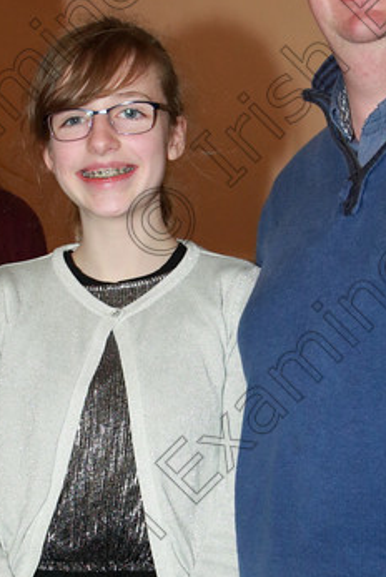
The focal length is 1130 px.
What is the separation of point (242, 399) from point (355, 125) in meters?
0.34

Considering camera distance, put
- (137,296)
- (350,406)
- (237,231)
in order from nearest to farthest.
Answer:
(350,406) → (137,296) → (237,231)

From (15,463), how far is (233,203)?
2.42m

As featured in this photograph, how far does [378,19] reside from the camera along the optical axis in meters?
1.22

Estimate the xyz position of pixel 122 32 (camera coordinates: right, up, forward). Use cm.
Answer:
(-9, 31, 138)

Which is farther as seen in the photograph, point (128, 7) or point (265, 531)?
point (128, 7)

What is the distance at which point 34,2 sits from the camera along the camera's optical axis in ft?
12.6

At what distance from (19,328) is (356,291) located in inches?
16.1

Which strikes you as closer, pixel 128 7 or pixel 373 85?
pixel 373 85

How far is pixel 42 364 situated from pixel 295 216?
0.34 metres

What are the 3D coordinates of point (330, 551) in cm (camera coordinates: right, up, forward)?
(14, -26, 110)

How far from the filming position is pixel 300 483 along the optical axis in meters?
1.14

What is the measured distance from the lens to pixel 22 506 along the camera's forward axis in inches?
49.1

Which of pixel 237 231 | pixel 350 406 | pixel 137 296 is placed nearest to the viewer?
pixel 350 406

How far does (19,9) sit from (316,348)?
2966mm

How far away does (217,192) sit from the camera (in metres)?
3.62

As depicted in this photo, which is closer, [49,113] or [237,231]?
[49,113]

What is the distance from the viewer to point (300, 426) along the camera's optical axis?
3.80ft

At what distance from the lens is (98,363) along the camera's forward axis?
1287 mm

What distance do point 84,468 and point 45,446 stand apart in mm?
50

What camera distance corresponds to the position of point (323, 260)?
3.98ft

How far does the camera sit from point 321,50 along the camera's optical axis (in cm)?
347

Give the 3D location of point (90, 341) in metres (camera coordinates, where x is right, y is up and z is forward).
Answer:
(-0.12, -0.06, 1.29)
